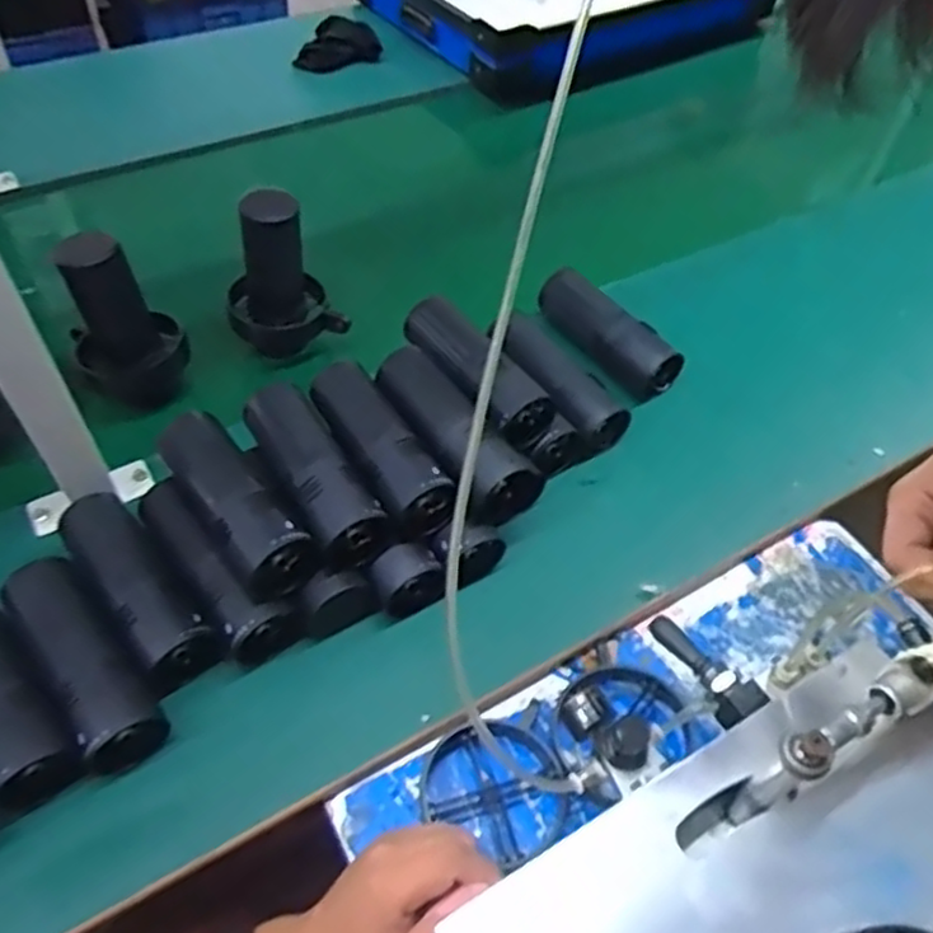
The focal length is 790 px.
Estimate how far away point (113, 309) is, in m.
0.661
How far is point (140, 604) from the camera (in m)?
0.583
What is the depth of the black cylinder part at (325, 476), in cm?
61.1
